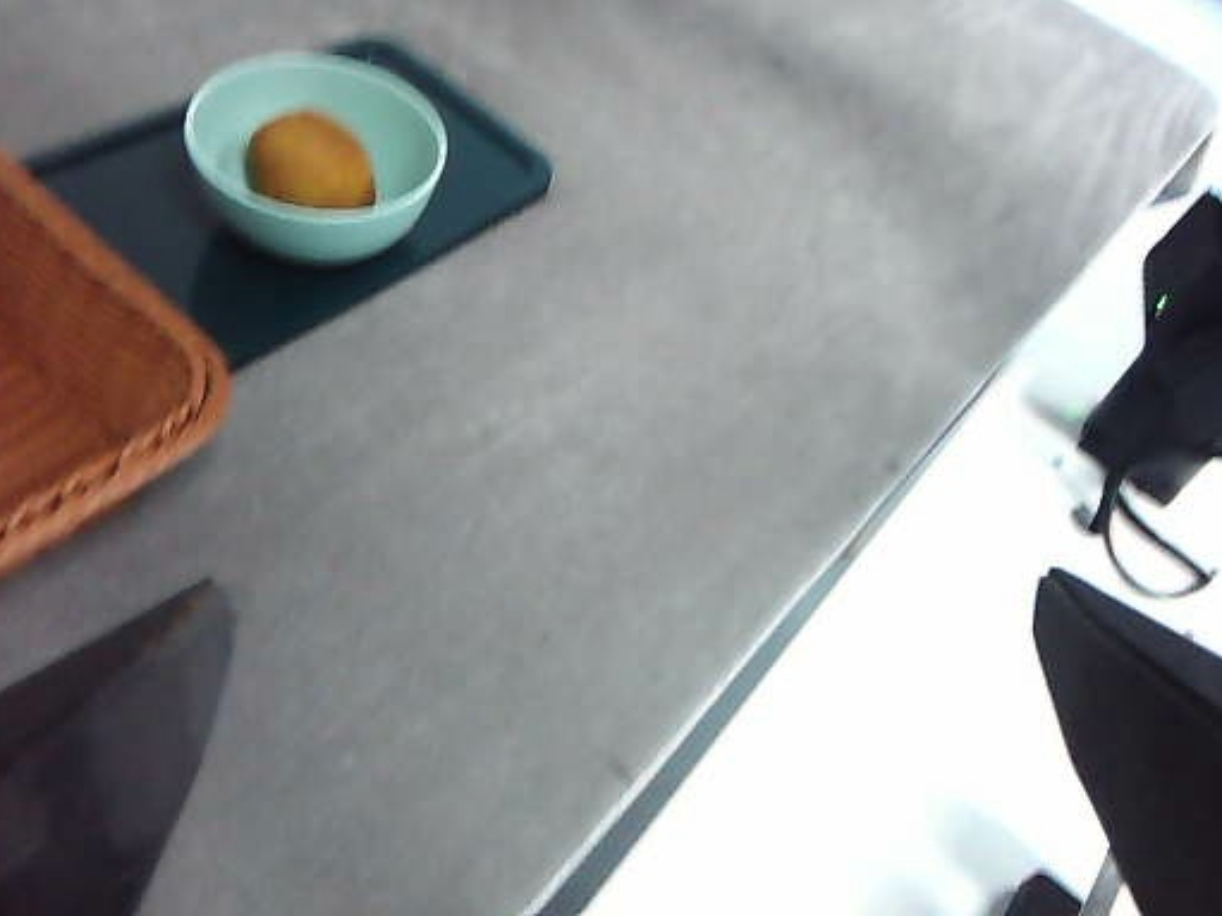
### Is the yellow-brown fruit less than 1 inch in width? (yes/no)
no

### Tell me: right or left, which way does the bowl at (335, 235) have to move to be centred across the width of the photo?
right

